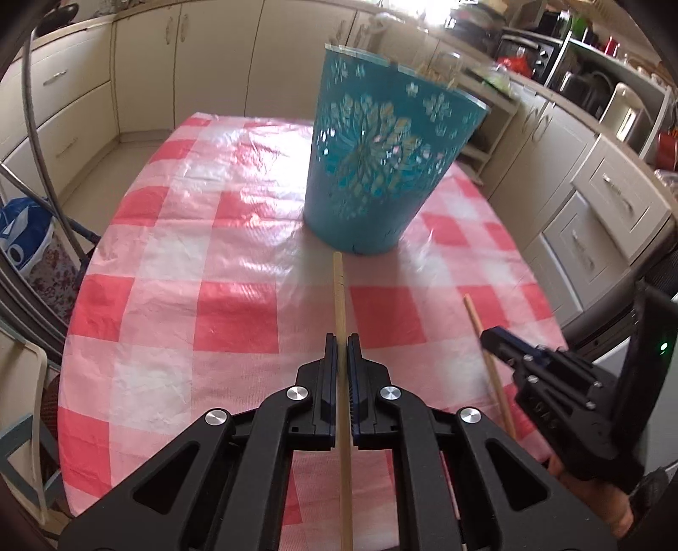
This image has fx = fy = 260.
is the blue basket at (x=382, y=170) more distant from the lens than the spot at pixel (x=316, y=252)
no
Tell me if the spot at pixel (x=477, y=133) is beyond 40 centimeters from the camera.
yes
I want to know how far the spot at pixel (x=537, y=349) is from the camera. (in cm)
The camera is 15 centimeters from the spot at pixel (x=537, y=349).
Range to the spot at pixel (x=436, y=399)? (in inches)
The camera is 6 inches from the spot at pixel (x=436, y=399).
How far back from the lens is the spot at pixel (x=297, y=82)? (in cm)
89 centimeters.
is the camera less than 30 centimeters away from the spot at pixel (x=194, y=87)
no
